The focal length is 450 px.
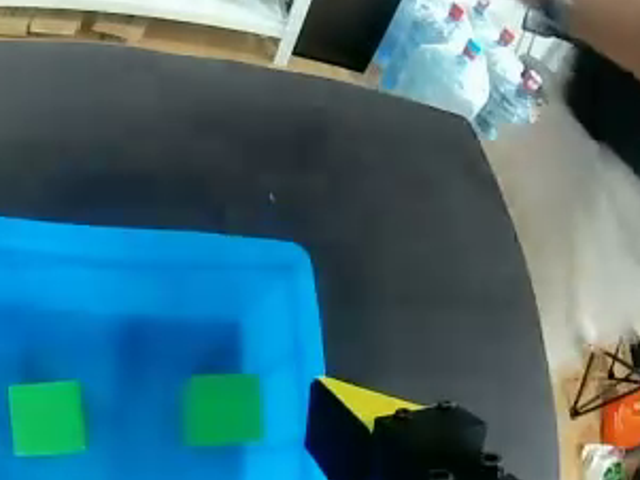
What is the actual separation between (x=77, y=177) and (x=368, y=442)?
0.724 feet

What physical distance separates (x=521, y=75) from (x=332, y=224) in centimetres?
133.3

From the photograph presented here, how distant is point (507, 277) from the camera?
1.106ft

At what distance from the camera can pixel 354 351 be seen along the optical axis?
0.825ft

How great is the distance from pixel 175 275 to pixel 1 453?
4.59 inches

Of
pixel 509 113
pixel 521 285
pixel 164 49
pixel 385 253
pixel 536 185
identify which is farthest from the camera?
pixel 536 185

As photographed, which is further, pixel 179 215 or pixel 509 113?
pixel 509 113

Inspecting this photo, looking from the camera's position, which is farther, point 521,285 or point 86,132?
point 521,285

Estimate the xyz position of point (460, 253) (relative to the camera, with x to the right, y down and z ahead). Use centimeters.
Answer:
(10.6, 1.0, 32.5)

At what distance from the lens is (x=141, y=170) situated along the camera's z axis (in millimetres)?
251

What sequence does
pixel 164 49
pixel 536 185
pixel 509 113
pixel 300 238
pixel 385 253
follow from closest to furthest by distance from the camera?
pixel 300 238 < pixel 385 253 < pixel 509 113 < pixel 164 49 < pixel 536 185

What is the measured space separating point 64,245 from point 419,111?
0.332m

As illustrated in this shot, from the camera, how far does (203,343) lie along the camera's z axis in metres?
0.212

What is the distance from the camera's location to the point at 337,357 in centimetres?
24.5

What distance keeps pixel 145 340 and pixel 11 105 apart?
0.188 metres

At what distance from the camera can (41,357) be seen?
0.173 m

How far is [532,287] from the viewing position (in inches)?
13.61

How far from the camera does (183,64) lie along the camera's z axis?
1.023 feet

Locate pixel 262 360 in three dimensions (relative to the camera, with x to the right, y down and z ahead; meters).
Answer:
(-0.024, 0.053, 0.193)

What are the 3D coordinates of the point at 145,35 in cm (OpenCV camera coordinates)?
(-54.6, -70.0, 131.9)

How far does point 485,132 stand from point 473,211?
1076 mm

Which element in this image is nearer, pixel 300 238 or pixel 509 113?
pixel 300 238

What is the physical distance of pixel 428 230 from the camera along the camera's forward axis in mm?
322
